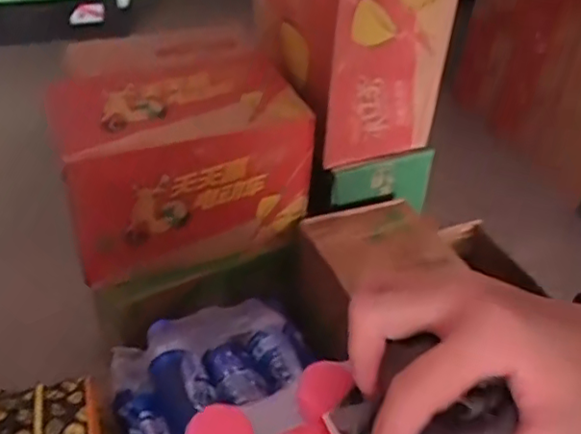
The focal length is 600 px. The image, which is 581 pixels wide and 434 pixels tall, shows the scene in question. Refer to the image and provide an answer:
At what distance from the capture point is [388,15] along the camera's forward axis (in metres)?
0.776

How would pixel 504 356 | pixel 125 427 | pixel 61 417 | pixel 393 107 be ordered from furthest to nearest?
pixel 393 107 > pixel 125 427 > pixel 61 417 > pixel 504 356

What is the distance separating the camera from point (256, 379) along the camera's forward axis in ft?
2.395

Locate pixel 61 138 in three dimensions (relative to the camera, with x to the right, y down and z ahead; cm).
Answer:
(-34.0, -11.6, 89.6)

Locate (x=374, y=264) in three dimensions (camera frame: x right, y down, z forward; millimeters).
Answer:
(125, 70, 895)

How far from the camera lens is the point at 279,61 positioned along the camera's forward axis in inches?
37.60

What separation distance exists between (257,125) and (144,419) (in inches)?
15.97

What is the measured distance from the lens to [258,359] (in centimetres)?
74.1

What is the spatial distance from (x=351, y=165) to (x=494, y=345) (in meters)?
0.784

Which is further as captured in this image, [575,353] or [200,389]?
[200,389]

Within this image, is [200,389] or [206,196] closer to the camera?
[200,389]

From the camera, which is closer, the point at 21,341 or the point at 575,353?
the point at 575,353

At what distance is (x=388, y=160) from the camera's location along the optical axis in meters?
1.022

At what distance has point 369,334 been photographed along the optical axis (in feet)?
0.867

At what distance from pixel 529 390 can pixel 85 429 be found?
0.547 m

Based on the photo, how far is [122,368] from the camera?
774mm

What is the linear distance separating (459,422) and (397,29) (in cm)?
63.5

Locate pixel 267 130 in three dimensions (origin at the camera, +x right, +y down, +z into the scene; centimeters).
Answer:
(-3.1, -12.1, 84.2)

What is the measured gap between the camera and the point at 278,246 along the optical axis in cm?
94.0

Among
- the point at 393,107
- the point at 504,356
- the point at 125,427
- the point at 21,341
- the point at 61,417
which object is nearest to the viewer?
the point at 504,356

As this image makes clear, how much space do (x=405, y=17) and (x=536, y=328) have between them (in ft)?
1.930

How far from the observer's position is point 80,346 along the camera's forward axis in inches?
74.42

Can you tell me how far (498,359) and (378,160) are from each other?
2.611ft
